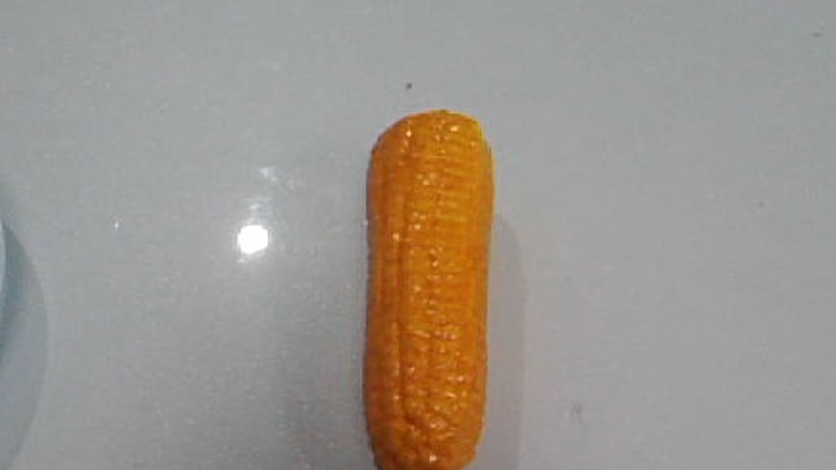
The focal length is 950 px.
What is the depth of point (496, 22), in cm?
39.5
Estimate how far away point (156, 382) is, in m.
0.332
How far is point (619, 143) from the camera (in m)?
0.364
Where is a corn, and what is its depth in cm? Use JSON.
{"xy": [430, 172], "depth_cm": 31.1}
